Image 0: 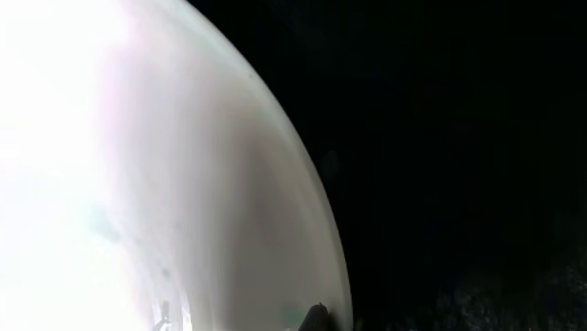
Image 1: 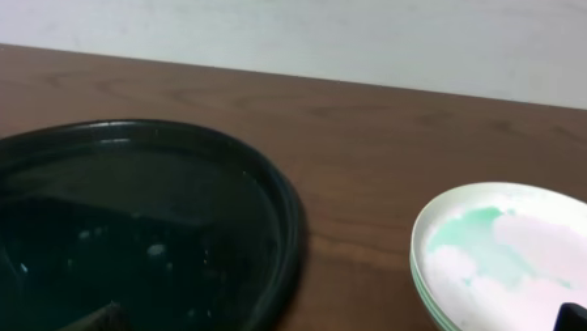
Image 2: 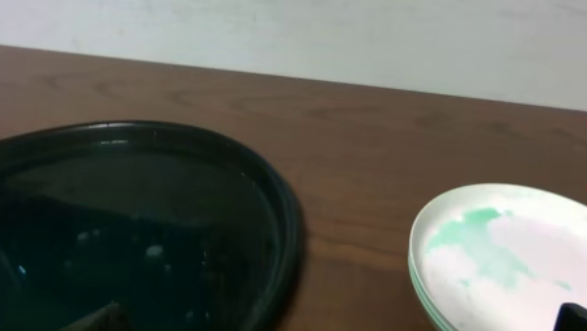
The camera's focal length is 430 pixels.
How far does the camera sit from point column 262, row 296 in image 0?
The depth is 10.4 centimeters.
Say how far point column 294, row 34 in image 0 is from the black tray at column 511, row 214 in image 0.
approx 6.8 centimeters
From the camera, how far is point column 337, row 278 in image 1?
31.3 centimeters or so.
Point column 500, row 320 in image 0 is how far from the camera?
The depth is 10.0 centimeters.
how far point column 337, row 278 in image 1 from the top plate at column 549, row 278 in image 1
approx 15.8 centimeters
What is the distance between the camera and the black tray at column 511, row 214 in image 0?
Close to 9.8 centimeters.
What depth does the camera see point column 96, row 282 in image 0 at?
Point column 96, row 282 in image 0 sits about 11.3 centimeters away.
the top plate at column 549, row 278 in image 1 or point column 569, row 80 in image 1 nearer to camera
The top plate at column 549, row 278 in image 1, by the look of it.
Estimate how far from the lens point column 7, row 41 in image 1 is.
Approximately 74.9 centimeters.
